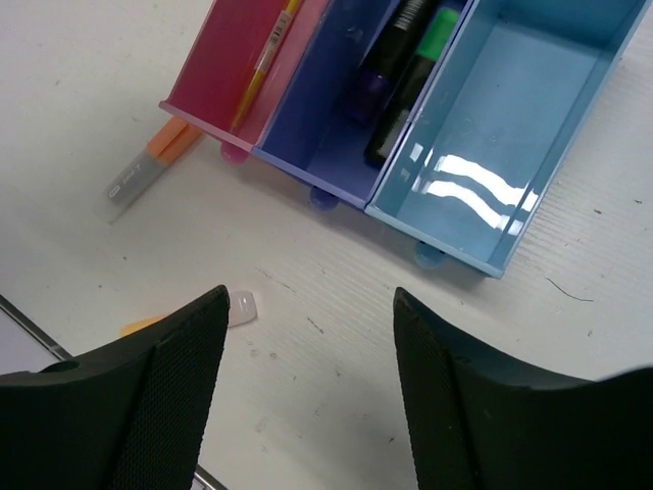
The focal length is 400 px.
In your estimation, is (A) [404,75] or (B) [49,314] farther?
(B) [49,314]

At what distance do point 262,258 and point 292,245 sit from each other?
26 mm

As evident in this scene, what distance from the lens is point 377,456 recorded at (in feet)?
0.89

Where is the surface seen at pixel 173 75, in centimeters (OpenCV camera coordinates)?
(-13.0, -15.0, 33.8)

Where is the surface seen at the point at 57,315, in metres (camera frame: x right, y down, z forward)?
(-0.242, 0.058, 0.356)

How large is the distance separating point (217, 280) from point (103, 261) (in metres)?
0.12

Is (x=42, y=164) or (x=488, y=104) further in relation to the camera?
(x=42, y=164)

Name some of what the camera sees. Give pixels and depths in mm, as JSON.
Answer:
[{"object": "cyan bin", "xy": [500, 112], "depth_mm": 259}, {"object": "purple-capped marker", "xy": [367, 87], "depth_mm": 267}, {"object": "pink bin", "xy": [219, 61], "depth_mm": 270}, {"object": "thin yellow stick", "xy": [263, 56], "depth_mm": 301}]

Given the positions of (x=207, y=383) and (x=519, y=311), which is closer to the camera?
(x=207, y=383)

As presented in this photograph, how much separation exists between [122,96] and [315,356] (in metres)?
0.28

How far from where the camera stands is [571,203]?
0.25 metres

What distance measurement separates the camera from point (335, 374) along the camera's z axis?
11.08 inches

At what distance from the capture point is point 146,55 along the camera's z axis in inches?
13.67

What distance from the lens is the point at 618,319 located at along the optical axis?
0.23 metres

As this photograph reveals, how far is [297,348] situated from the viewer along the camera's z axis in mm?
290

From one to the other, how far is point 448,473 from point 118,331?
32.3cm

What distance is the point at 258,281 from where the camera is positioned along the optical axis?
0.993 ft

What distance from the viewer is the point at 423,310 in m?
0.12
